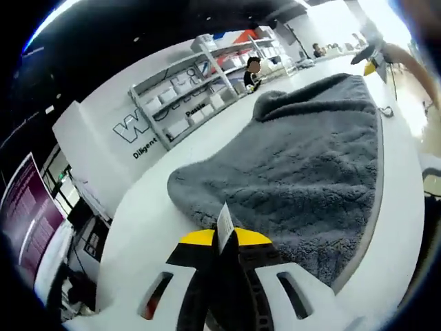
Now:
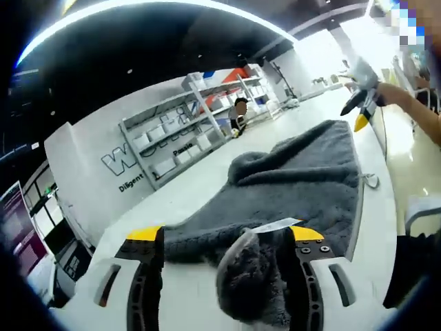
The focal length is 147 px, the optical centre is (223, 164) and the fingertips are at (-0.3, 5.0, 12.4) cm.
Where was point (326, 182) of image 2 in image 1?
[348, 111]
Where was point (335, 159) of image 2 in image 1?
[354, 97]
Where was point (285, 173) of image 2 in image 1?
[309, 104]
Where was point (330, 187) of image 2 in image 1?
[352, 113]
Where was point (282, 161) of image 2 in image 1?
[304, 98]
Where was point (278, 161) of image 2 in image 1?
[301, 98]
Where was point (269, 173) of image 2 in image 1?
[294, 105]
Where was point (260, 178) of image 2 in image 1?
[286, 110]
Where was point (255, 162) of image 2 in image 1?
[279, 97]
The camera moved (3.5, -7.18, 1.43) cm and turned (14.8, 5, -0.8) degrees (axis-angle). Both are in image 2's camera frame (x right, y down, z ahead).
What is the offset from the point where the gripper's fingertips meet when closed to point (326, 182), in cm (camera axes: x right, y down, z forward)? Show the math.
Match in image 1: (348, 111)
Lens distortion: too large to triangulate
Depth by eye ~ 19.8 cm
Right of the camera ~ 17.2 cm
Down from the camera ~ 2.9 cm
From the fingertips = (right, down, depth) - fingertips = (17.2, 2.9, 19.8) - (-0.3, 5.0, 12.4) = (17.5, -2.1, 7.4) cm
Between the fingers? no
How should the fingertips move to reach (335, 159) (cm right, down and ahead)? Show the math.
Match in image 1: (354, 97)
Lens distortion: too large to triangulate
Depth by eye ~ 23.2 cm
Right of the camera ~ 22.7 cm
Down from the camera ~ -1.0 cm
From the fingertips = (right, down, depth) - fingertips = (22.7, -1.0, 23.2) - (-0.3, 5.0, 12.4) = (23.0, -6.0, 10.8) cm
Between the fingers? no
